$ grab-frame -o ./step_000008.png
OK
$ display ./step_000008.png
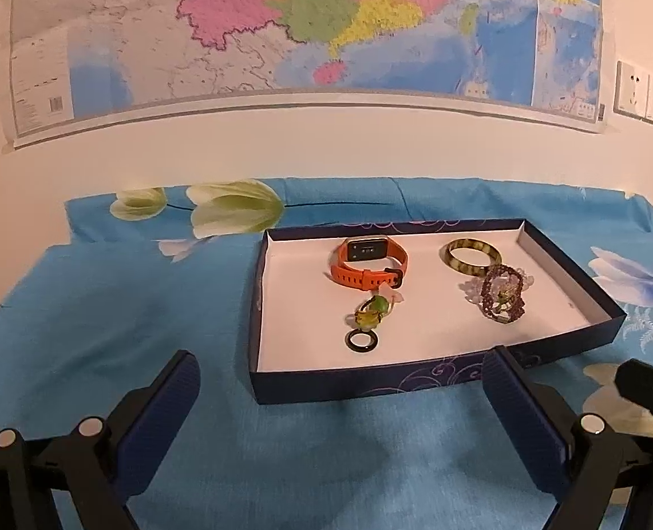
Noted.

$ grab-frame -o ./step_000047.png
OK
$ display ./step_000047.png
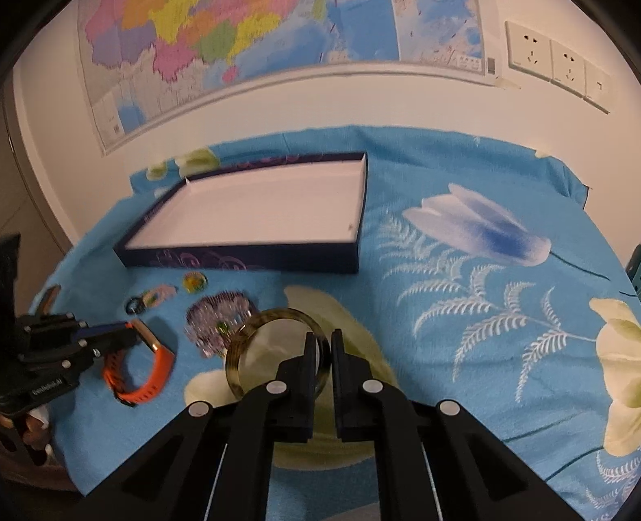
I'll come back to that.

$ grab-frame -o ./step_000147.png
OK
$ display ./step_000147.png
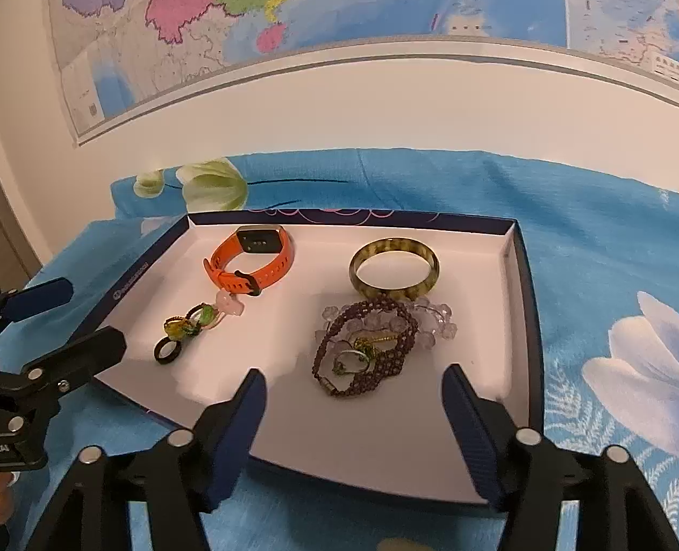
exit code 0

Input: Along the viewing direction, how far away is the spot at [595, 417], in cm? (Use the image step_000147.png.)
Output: 11.9
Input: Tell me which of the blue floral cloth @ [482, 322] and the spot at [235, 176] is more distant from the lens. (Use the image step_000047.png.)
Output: spot at [235, 176]
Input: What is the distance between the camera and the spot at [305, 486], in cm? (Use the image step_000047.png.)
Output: 8.7
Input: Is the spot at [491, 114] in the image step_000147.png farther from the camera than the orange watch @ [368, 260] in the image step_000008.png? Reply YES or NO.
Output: NO
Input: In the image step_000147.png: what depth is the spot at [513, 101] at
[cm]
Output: 23.3
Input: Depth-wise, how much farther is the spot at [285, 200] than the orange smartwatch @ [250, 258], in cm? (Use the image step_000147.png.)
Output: 8.8
